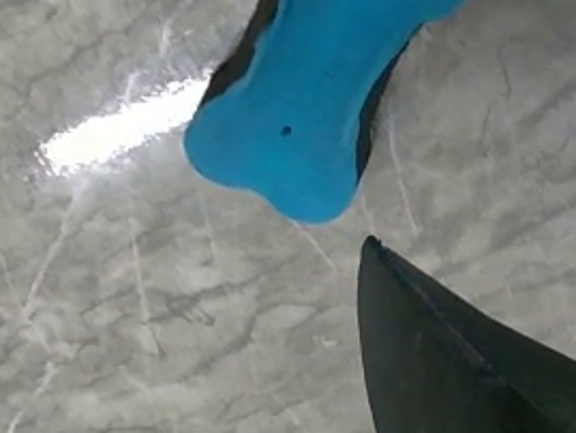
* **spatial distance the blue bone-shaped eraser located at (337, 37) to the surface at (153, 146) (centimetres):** 6.4
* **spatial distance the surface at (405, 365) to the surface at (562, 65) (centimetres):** 8.4
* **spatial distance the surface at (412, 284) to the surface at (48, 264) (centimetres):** 13.5
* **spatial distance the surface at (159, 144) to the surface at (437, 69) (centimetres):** 6.8
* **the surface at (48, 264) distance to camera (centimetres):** 23.1
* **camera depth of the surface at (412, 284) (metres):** 0.126
